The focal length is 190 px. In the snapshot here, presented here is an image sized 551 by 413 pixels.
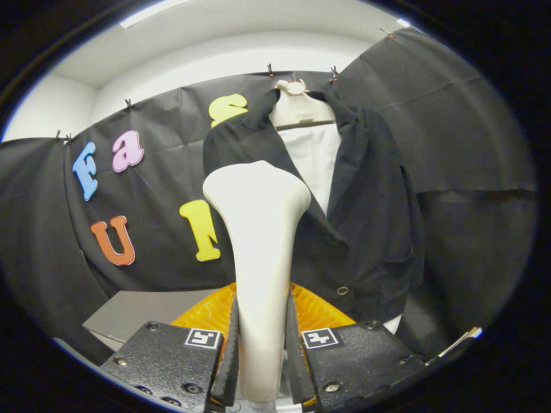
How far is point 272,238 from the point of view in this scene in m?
0.122

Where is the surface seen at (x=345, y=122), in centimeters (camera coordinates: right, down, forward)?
(13.2, -17.9, 29.2)

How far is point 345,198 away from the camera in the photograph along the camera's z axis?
0.948ft

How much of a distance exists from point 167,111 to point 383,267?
1087mm

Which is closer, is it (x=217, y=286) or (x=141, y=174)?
(x=141, y=174)

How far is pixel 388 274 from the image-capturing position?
0.296 metres

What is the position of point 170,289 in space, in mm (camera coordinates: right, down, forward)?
(-561, 512, 778)

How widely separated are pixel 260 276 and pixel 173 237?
32.29 inches

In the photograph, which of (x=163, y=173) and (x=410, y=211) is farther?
(x=163, y=173)

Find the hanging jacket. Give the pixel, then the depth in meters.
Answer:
(358, 229), 0.297 meters

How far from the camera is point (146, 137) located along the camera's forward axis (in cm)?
68.8

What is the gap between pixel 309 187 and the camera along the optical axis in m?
0.306

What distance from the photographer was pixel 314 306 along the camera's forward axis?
9.4cm

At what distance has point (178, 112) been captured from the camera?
0.700 meters

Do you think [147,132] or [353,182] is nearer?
[353,182]

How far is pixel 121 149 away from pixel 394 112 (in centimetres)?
125.4

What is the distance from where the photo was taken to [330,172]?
304 millimetres

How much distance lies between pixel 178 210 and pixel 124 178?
14.68 inches
